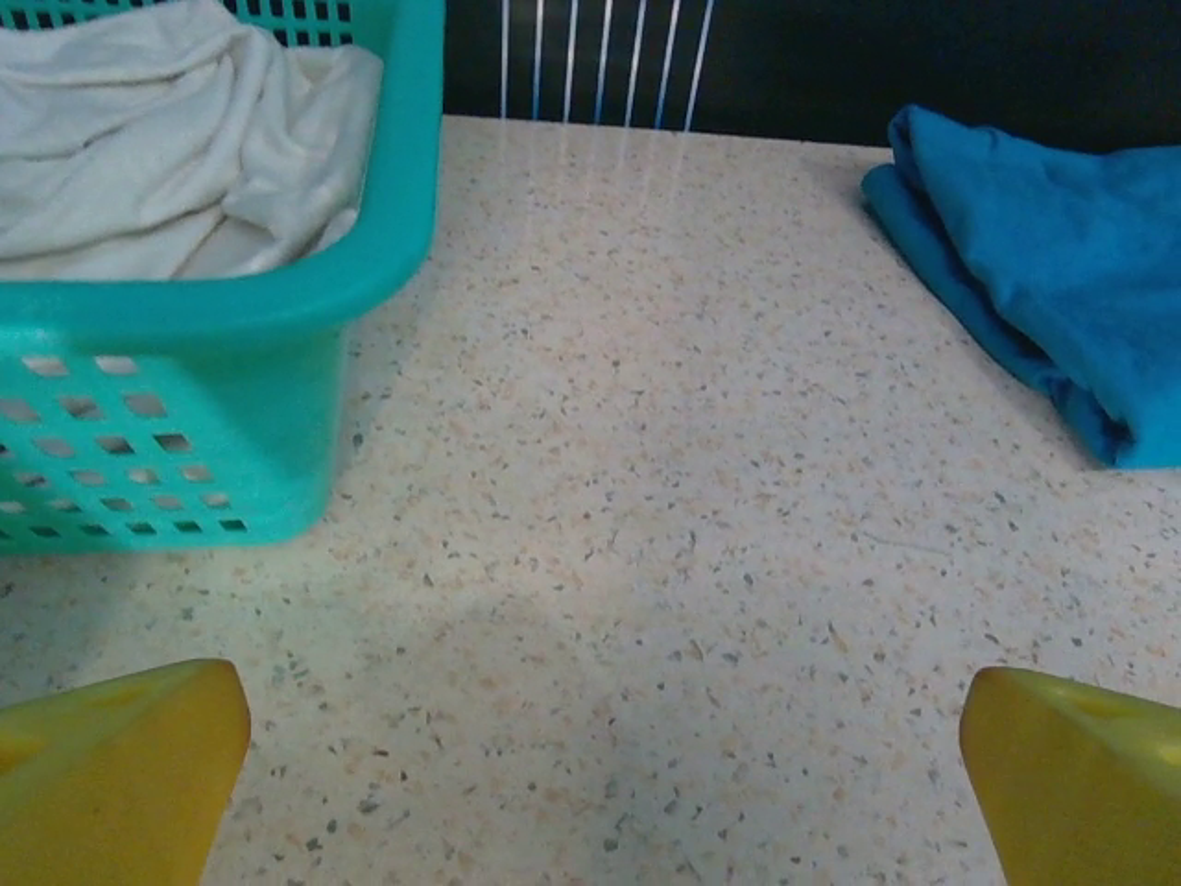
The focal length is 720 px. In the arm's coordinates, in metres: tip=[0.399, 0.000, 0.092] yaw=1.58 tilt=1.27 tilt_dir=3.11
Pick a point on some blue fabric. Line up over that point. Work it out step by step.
Blue fabric: pixel (1047, 248)
Spot straight below the gripper: (555, 877)
Offset right in the picture ≈ 0.195 m
Offset up in the picture ≈ 0.234 m
Picture right, in the arm's axes = (cos(yaw), sin(yaw)) = (cos(1.58), sin(1.58)) = (-0.009, 1.000)
Picture up, in the arm's axes = (-sin(yaw), cos(yaw)) = (-1.000, -0.009)
Move = offset right × picture right + offset up × picture up = 0.195 × (-0.009, 1.000) + 0.234 × (-1.000, -0.009) = (-0.236, 0.193) m
Target = tip + move = (0.399, 0.000) + (-0.236, 0.193) = (0.163, 0.193) m
Length of the move = √((-0.236)² + 0.193²) = 0.305 m
Lined up before the move (within 0.02 m)? 0.305 ≥ 0.02, so no
